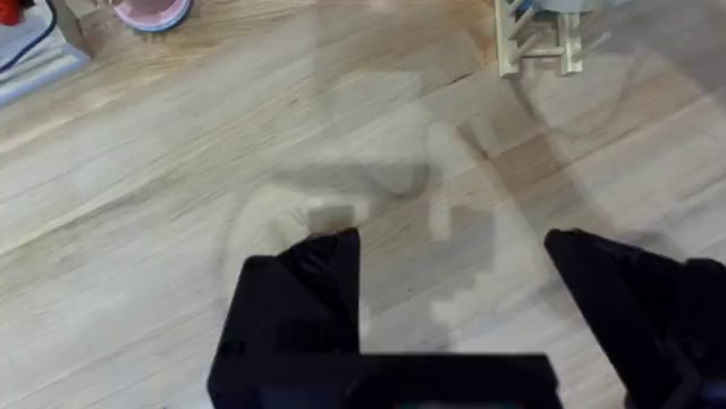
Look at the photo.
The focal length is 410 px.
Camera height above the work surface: 43.1 centimetres
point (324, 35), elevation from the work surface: 0.0 centimetres
